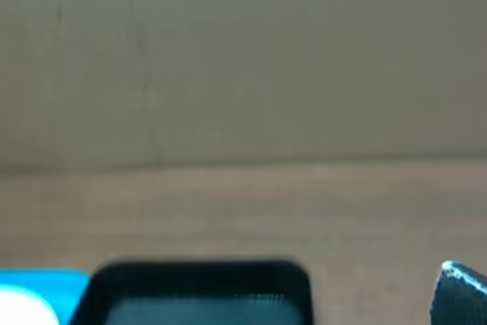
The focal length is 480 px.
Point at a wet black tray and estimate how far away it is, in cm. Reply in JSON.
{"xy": [152, 300], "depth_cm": 43.5}
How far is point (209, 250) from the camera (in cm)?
50.2
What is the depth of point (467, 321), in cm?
8.3
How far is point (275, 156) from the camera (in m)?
0.65
